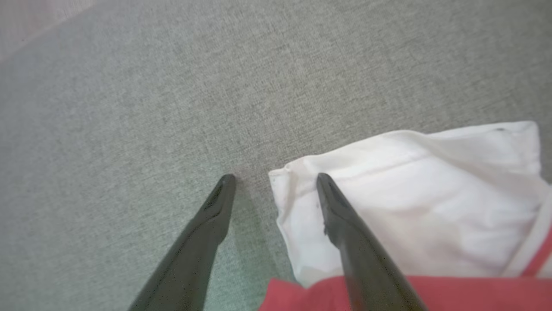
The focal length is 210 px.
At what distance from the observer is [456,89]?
0.340 feet

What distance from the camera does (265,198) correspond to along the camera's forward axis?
0.107m

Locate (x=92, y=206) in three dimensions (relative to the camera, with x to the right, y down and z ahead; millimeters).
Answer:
(-101, 23, 113)

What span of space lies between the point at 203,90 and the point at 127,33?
2.36 inches

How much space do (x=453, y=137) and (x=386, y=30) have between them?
64 millimetres

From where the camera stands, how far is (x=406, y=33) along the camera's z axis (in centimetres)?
10.6

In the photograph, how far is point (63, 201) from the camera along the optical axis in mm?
114

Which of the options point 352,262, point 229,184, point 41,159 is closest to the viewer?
point 352,262

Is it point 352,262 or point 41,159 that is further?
point 41,159

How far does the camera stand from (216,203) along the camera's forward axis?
0.084 meters

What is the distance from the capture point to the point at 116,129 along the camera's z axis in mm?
112

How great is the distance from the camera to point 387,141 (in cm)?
10.3

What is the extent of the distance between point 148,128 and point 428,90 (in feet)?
0.483

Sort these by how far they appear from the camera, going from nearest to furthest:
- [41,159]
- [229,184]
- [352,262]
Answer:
[352,262], [229,184], [41,159]

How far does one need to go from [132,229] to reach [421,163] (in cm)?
14.9

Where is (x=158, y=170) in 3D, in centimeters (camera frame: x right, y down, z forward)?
(-6.2, 0.3, 11.0)

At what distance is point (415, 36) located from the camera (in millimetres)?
105

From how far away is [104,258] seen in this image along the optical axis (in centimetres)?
11.2

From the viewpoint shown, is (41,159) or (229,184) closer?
(229,184)

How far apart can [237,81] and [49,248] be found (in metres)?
0.145

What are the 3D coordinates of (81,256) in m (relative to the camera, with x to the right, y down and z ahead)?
(-0.109, 0.052, 0.113)
